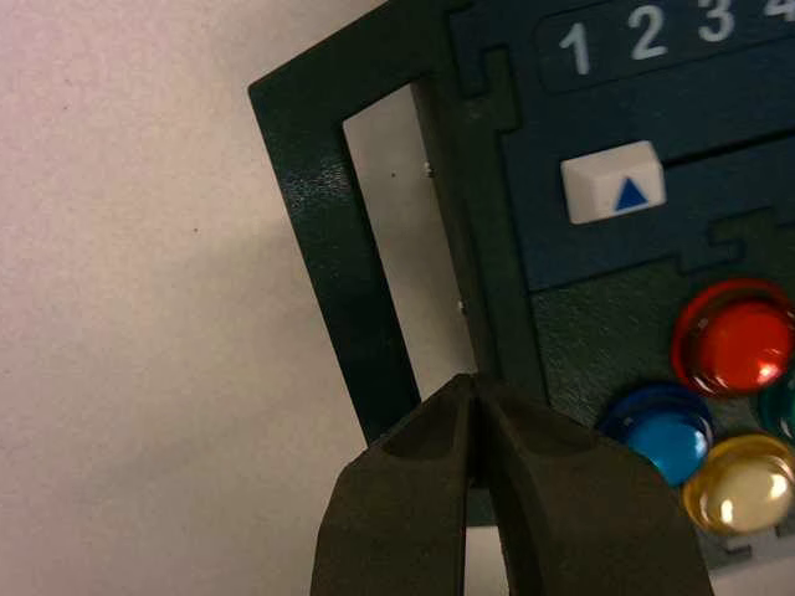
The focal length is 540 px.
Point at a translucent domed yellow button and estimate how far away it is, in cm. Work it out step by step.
Location: (737, 496)
Endpoints: (739, 437), (739, 533)
Apparent span = 533 - 437 = 96 px
Physical span ≈ 2.7 cm
Distance = focal length * physical span / apparent span = 540 * 2.7 / 96 = 15.2 cm
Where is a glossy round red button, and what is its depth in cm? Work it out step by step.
Location: (734, 332)
Endpoints: (734, 279), (734, 395)
Apparent span = 395 - 279 = 116 px
Physical span ≈ 2.8 cm
Distance = focal length * physical span / apparent span = 540 * 2.8 / 116 = 13.0 cm
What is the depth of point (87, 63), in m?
0.183
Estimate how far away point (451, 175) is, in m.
0.115
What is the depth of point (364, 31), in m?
0.103
